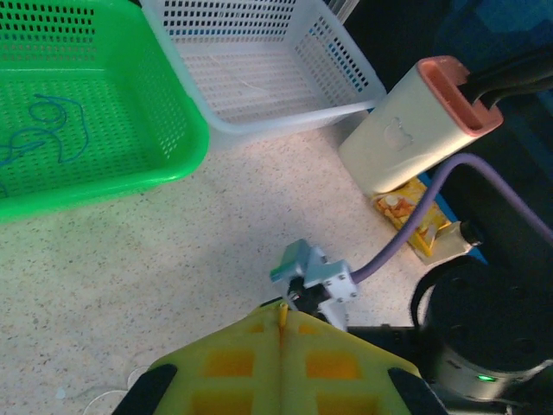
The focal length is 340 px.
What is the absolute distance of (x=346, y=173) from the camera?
0.59 meters

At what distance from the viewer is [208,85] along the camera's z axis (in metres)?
0.53

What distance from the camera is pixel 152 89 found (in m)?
0.43

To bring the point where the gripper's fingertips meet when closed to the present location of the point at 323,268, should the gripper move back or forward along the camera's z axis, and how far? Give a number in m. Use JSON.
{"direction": "forward", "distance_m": 0.116}

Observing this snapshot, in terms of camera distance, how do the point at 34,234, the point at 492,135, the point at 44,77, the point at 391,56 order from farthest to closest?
the point at 391,56
the point at 492,135
the point at 44,77
the point at 34,234

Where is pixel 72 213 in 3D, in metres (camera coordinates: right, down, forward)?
(-0.227, 0.008, 0.371)

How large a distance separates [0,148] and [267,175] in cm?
32.5

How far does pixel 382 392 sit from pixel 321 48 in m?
0.66

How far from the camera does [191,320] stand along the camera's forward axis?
0.38 meters

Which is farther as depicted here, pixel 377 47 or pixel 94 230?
pixel 377 47

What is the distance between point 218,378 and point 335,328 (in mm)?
30

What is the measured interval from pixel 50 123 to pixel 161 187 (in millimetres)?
147

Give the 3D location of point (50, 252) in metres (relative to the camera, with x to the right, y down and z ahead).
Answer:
(-0.235, 0.047, 0.346)

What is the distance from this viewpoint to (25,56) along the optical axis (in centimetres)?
40.5

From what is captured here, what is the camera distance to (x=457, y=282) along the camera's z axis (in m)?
0.18

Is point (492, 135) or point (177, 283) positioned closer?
point (177, 283)

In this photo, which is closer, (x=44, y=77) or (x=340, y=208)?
(x=44, y=77)

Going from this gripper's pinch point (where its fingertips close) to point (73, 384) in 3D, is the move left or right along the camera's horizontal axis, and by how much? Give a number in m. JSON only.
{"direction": "left", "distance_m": 0.189}

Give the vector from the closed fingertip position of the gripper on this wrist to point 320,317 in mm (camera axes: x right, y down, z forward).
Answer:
(27, 37, 123)

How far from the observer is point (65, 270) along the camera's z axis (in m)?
0.34

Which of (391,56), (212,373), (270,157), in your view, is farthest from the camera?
(391,56)

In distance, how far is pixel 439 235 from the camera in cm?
54.1

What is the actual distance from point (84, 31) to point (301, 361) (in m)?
0.50

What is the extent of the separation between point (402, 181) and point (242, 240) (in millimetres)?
282

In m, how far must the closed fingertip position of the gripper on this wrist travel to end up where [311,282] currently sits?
0.12

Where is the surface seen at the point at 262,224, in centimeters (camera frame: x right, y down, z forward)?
(-2.0, 2.4, 47.2)

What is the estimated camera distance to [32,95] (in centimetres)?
40.4
